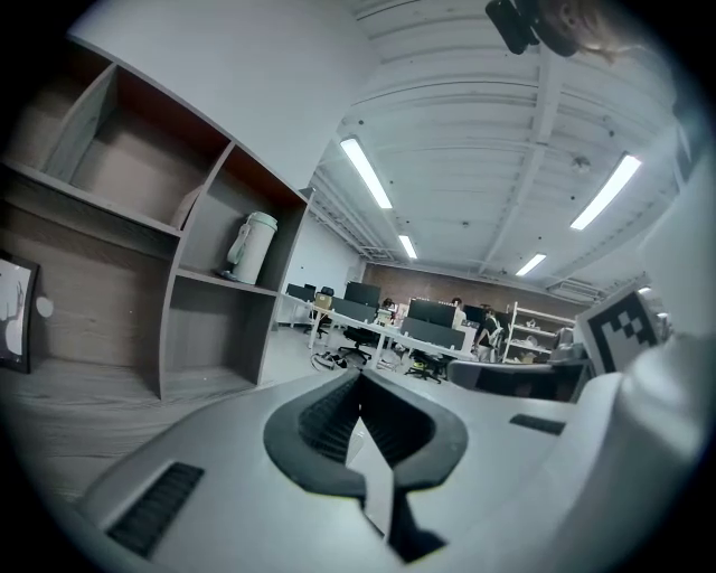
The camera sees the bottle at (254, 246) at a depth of 0.389 meters.
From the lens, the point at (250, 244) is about 0.381 meters away.
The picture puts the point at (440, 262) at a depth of 4.350 meters.
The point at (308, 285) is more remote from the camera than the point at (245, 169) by 2.957 meters.
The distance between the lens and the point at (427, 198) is 2.397 meters.
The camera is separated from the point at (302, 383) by 0.081 meters.
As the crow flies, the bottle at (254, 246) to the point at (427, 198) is 2.769 meters.
